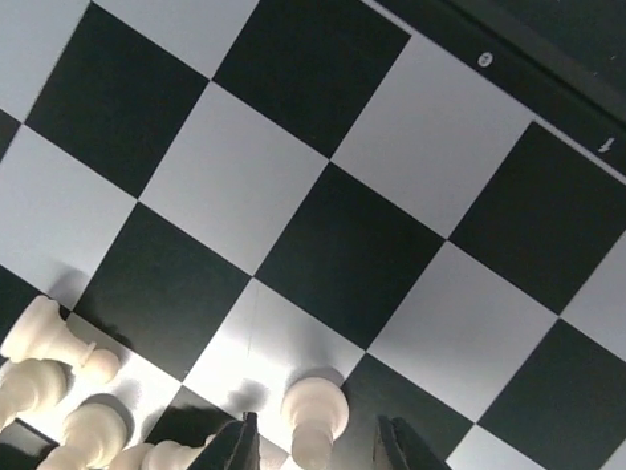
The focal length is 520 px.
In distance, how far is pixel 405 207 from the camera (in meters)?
0.117

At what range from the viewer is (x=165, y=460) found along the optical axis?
11.1 cm

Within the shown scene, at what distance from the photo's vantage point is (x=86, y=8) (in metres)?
0.115

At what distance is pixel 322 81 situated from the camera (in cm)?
11.5

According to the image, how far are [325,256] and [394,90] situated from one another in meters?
0.039

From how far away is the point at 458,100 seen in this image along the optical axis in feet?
0.375

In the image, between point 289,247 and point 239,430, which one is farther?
point 289,247

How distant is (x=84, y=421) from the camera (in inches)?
4.59

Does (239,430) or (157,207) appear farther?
(157,207)

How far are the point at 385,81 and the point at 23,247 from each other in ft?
0.300

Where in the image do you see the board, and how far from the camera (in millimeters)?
[318, 250], 118 millimeters

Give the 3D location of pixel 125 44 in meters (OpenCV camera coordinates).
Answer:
(-0.041, -0.042, 0.115)

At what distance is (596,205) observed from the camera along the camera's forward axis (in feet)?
0.379

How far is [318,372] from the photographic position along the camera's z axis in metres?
0.121

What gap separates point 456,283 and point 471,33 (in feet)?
0.177

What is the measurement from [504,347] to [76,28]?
120 millimetres

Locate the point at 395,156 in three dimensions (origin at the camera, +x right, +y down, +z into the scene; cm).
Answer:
(1.8, -1.7, 11.6)
